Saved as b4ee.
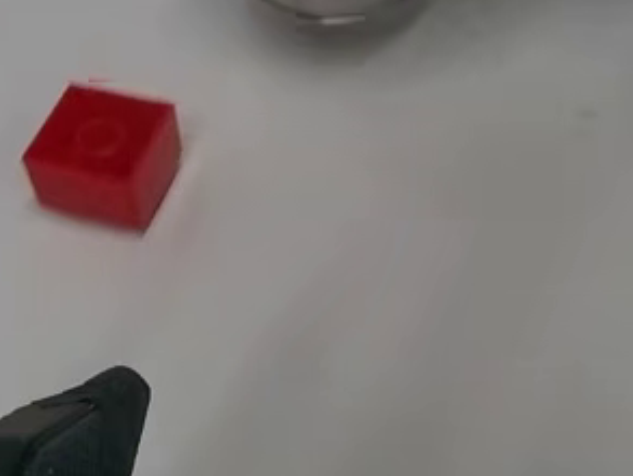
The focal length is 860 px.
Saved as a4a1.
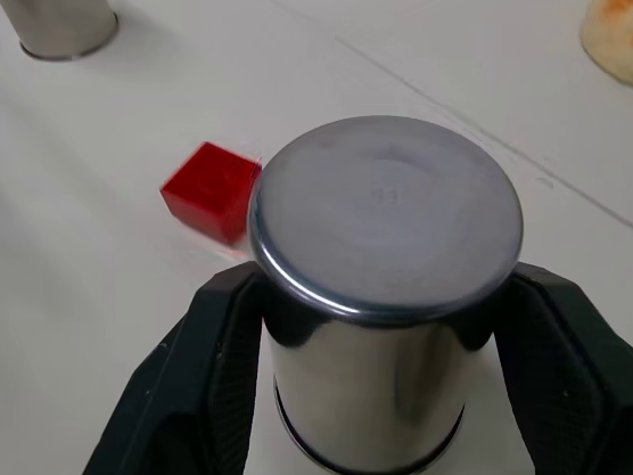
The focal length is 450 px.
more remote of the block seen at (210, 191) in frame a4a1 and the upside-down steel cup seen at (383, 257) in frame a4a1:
block
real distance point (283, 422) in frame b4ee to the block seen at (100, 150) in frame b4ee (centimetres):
9
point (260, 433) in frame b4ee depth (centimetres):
20
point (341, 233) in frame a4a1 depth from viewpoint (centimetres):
8
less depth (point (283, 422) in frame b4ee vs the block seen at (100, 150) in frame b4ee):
point (283, 422) in frame b4ee
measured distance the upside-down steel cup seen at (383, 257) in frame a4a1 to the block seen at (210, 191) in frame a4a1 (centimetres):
13
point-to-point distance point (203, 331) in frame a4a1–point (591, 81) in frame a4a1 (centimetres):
29
